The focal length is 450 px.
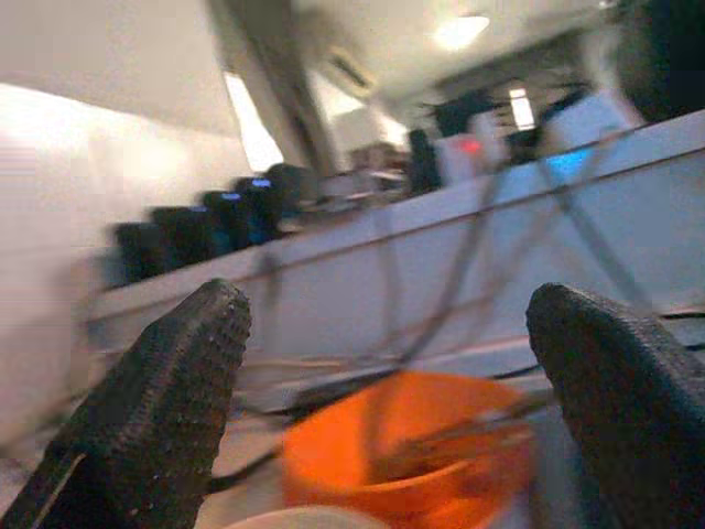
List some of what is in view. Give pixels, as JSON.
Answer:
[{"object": "orange bowl", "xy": [408, 452]}]

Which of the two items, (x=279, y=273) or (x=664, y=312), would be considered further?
(x=279, y=273)

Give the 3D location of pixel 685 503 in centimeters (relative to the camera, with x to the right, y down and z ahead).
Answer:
(4.2, 3.0, 5.6)

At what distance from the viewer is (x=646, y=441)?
2.44 inches

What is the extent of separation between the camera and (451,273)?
1.697ft

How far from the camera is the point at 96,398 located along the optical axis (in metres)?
0.06

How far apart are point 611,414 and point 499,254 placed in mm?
446

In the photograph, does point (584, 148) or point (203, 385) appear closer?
point (203, 385)

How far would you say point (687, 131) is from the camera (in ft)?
1.38

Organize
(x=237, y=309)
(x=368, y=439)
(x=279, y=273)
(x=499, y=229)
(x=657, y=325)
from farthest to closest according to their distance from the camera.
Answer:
(x=279, y=273) → (x=499, y=229) → (x=368, y=439) → (x=237, y=309) → (x=657, y=325)

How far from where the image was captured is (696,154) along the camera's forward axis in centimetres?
42.7

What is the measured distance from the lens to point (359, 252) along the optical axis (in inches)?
21.77

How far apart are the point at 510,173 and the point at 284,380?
399 mm

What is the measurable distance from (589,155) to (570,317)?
426 mm

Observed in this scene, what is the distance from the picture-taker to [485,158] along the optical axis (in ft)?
1.67

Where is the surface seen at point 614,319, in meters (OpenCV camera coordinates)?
(0.043, 0.009, 0.073)

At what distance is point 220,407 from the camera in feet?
0.27

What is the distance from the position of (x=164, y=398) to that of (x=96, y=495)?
14 mm
